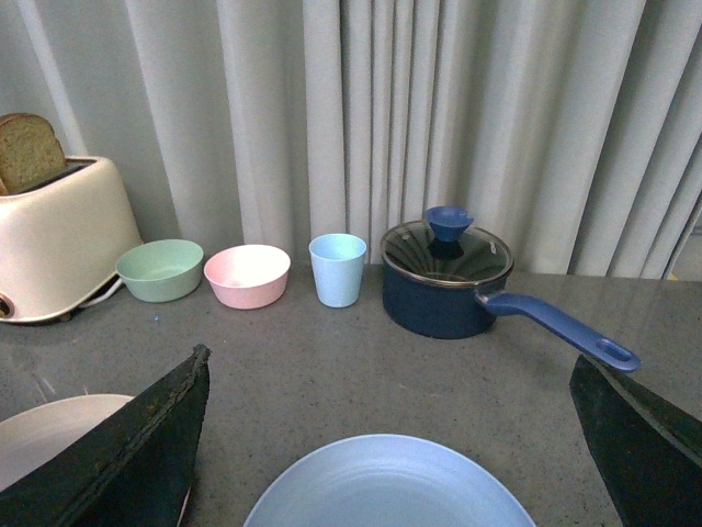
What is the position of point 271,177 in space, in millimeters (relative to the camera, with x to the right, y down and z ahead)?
(-117, -134, 639)

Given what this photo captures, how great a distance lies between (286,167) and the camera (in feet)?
2.13

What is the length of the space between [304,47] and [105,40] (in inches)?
10.85

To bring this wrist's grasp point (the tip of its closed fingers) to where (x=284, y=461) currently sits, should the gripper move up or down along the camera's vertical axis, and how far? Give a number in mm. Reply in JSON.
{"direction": "down", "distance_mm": 152}

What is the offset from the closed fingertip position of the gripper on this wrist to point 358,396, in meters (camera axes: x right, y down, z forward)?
(-0.001, 0.112, 0.359)

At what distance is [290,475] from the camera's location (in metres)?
0.34

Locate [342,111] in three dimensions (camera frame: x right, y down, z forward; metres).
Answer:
(-0.012, -0.208, 0.577)

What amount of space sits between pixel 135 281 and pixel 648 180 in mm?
712

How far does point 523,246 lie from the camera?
27.88 inches

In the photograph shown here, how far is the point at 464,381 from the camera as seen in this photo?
0.48m

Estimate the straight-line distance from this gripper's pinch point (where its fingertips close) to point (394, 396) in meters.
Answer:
0.38

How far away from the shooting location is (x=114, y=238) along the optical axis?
2.081 ft

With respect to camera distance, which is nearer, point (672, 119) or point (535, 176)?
point (672, 119)

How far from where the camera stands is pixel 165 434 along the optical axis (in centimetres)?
7.9

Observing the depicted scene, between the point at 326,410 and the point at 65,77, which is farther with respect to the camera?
the point at 65,77

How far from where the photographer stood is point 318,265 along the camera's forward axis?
0.57 m

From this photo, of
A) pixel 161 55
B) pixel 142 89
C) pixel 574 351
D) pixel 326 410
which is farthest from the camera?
pixel 142 89

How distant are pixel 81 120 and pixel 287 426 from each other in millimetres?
526

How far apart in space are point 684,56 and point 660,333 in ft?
1.10

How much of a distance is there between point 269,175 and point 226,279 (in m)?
0.17

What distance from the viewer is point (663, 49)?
1.667 ft

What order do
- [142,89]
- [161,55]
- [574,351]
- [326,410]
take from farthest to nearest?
1. [142,89]
2. [161,55]
3. [574,351]
4. [326,410]

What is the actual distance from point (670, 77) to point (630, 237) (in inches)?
9.05

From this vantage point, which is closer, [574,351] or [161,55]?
[574,351]

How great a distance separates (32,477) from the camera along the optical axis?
0.06 meters

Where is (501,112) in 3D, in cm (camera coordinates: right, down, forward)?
(19.8, -20.6, 57.4)

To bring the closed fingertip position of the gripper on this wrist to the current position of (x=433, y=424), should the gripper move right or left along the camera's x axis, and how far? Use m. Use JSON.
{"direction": "right", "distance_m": 0.073}
